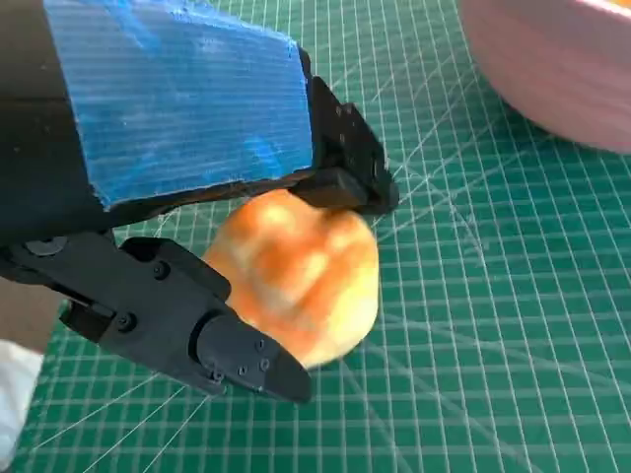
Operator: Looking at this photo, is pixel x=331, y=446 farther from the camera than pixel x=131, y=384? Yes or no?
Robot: No
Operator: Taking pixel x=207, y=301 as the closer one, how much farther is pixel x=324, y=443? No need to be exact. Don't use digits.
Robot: Six centimetres
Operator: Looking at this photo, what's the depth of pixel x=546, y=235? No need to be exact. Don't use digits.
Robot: Eighteen centimetres
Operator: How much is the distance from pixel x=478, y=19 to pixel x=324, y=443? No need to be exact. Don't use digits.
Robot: Eighteen centimetres
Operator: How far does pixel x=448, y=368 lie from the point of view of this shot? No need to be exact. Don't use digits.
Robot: Sixteen centimetres
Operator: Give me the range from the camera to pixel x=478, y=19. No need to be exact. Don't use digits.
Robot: Fifteen centimetres
